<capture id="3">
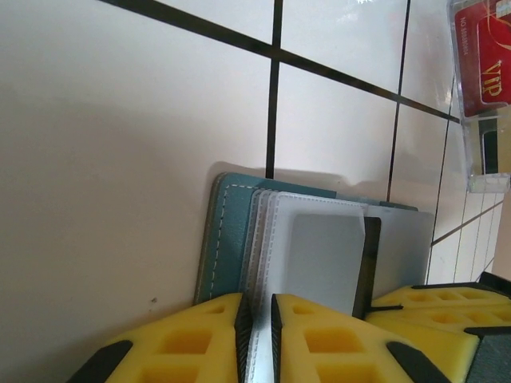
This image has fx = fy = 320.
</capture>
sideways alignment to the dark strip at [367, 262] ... right: 0.047 m
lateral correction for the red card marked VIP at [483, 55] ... right
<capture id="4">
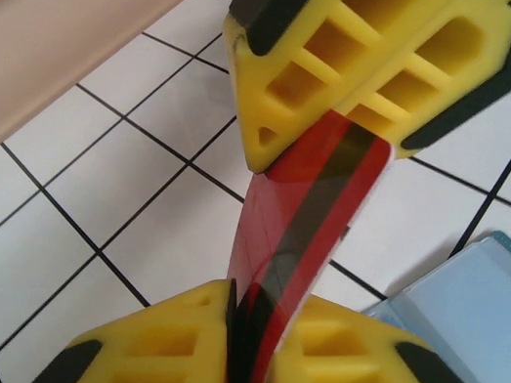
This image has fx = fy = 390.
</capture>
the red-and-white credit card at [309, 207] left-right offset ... right: 0.010 m
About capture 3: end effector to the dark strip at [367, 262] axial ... 0.039 m
